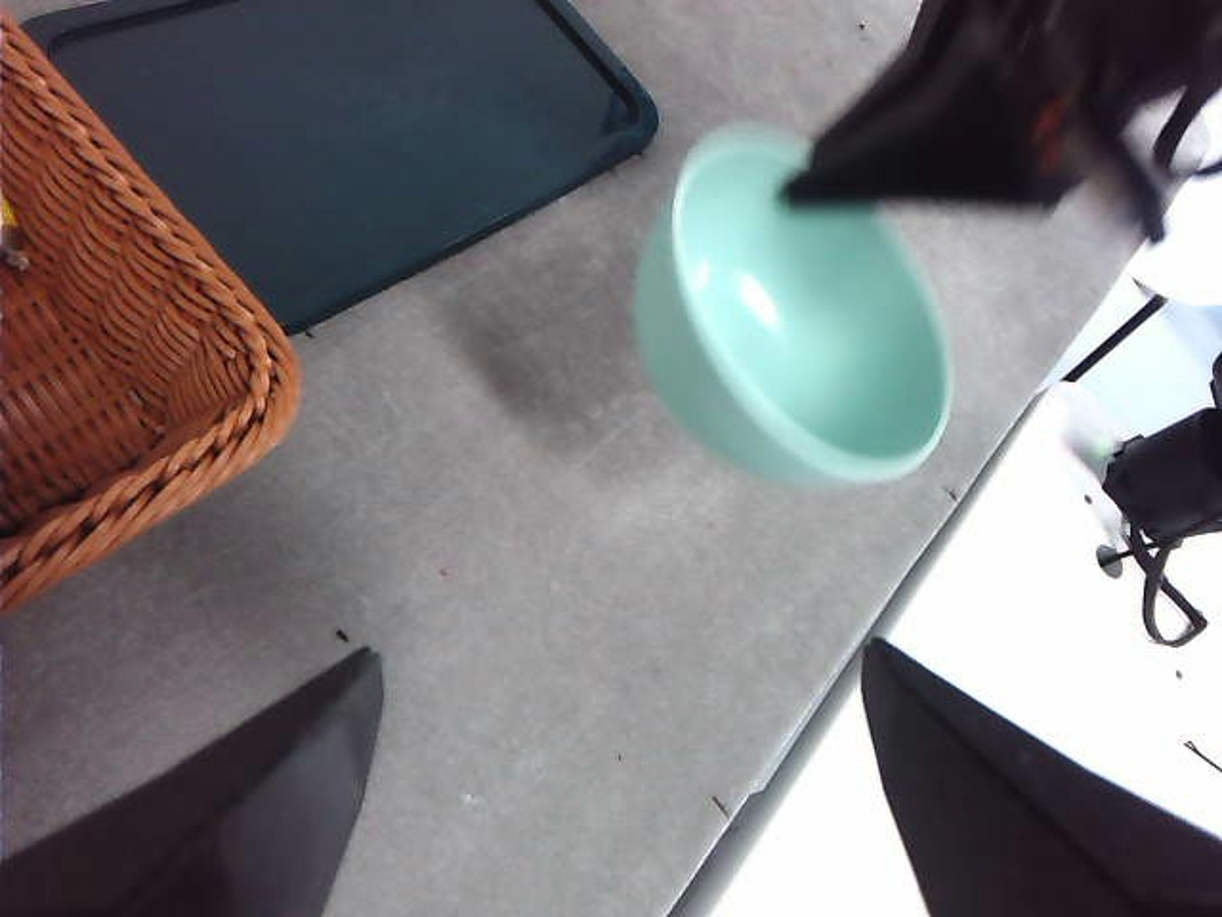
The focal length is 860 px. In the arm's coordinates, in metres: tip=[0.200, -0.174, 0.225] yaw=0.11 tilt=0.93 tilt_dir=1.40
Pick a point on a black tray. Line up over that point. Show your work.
Black tray: at (346, 134)
Spot straight below the gripper: (412, 837)
Offset right in the picture ≈ -0.067 m
Offset up in the picture ≈ 0.285 m
Picture right, in the arm's axes = (cos(yaw), sin(yaw)) = (cos(0.11), sin(0.11)) = (0.994, 0.110)
Picture up, in the arm's axes = (-sin(yaw), cos(yaw)) = (-0.110, 0.994)
Move = offset right × picture right + offset up × picture up = -0.067 × (0.994, 0.110) + 0.285 × (-0.110, 0.994) = (-0.098, 0.276) m
Target = tip + move = (0.200, -0.174) + (-0.098, 0.276) = (0.102, 0.102) m
Length of the move = √((-0.098)² + 0.276²) = 0.293 m
Lined up already (within 0.02 m)? 0.293 ≥ 0.02, so no
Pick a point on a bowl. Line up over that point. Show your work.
Bowl: at (802, 308)
Spot straight below the gripper: (412, 837)
Offset right in the picture ≈ 0.120 m
Offset up in the picture ≈ 0.193 m
Picture right, in the arm's axes = (cos(yaw), sin(yaw)) = (cos(0.11), sin(0.11)) = (0.994, 0.110)
Picture up, in the arm's axes = (-sin(yaw), cos(yaw)) = (-0.110, 0.994)
Move = offset right × picture right + offset up × picture up = 0.120 × (0.994, 0.110) + 0.193 × (-0.110, 0.994) = (0.098, 0.205) m
Target = tip + move = (0.200, -0.174) + (0.098, 0.205) = (0.298, 0.031) m
Length of the move = √(0.098² + 0.205²) = 0.227 m
Lined up already (within 0.02 m)? 0.227 ≥ 0.02, so no
